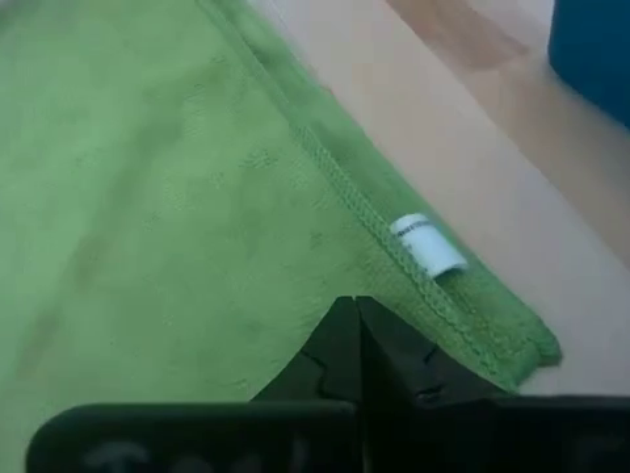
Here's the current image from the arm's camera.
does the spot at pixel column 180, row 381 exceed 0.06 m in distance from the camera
Yes.
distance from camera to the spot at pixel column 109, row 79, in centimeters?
18.6 cm.
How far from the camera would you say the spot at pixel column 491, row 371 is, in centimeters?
10.3 cm.
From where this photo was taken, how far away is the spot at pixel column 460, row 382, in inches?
2.5 in.
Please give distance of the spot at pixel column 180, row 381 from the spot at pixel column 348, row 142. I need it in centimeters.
9.5 cm.
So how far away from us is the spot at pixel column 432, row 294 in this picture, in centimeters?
11.5 cm.
